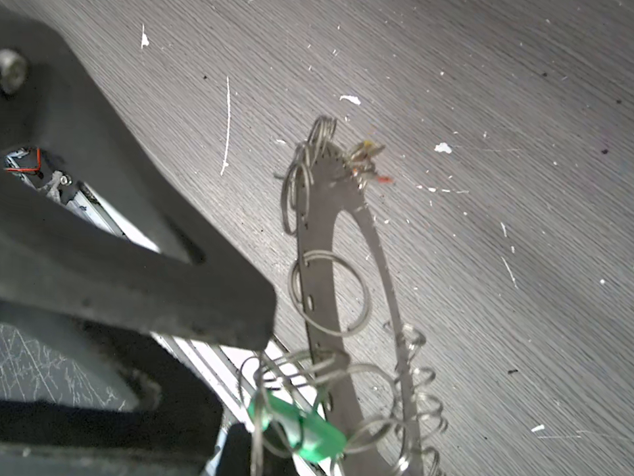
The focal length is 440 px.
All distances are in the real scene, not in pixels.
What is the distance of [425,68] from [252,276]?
0.281 m

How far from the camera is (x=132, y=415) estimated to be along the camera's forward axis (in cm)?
8.2

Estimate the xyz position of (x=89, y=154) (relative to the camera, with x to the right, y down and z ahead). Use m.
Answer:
(-0.048, -0.016, 0.086)

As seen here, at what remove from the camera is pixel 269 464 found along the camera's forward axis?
80 mm

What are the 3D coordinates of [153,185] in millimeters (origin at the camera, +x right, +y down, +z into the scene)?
(-34, -10, 86)

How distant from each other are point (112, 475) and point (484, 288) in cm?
29.3

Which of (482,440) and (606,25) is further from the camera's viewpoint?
(482,440)

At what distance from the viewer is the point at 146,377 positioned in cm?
8.9

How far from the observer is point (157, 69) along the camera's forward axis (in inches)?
14.98

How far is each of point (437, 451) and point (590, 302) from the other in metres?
0.141

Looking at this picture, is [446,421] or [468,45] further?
[446,421]

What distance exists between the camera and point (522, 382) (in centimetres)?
33.0

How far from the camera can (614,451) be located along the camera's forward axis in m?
0.320

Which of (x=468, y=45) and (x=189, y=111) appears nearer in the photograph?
(x=468, y=45)

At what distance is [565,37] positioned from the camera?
29.9 cm

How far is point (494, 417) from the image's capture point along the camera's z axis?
33.7cm

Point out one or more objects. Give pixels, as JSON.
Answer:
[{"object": "tilted keyring", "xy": [312, 238]}]

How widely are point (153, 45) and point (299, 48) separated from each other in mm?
144
